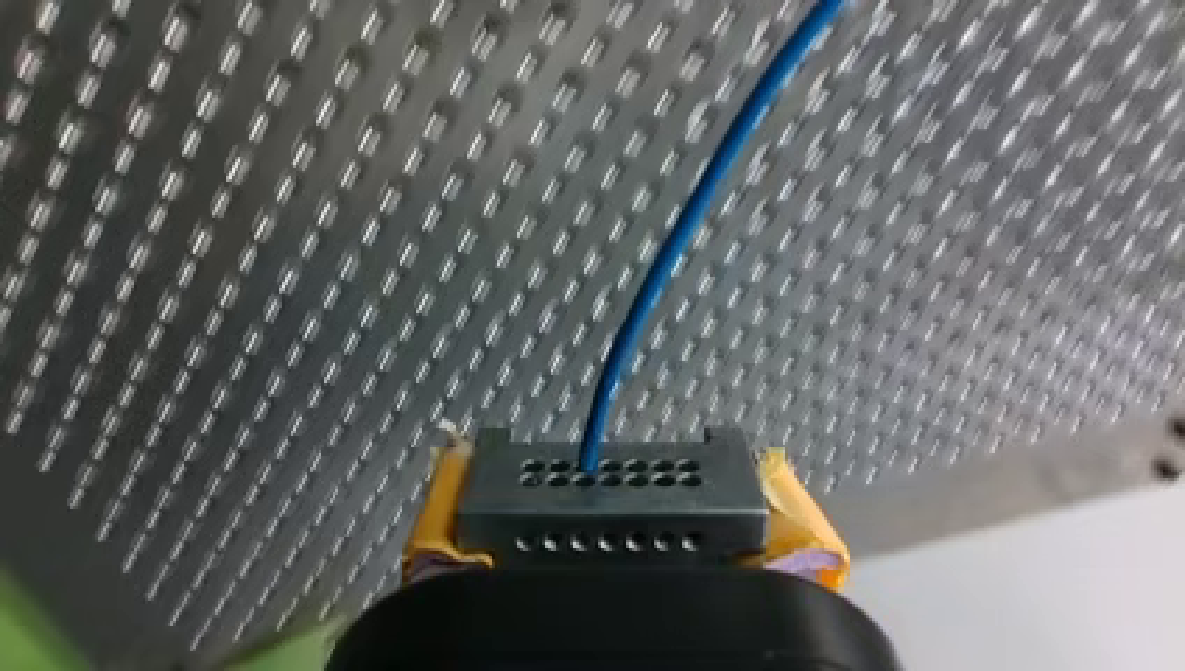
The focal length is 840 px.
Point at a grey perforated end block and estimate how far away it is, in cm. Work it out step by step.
Location: (669, 507)
Endpoints: (462, 496), (761, 496)
Apparent size = 761 - 462 = 299 px
Real size ≈ 4.0 cm
Depth = focal length · real size / apparent size = 840 · 4.0 / 299 = 11.2 cm
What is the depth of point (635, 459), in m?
0.120
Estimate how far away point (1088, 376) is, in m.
0.379
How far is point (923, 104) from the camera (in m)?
0.281
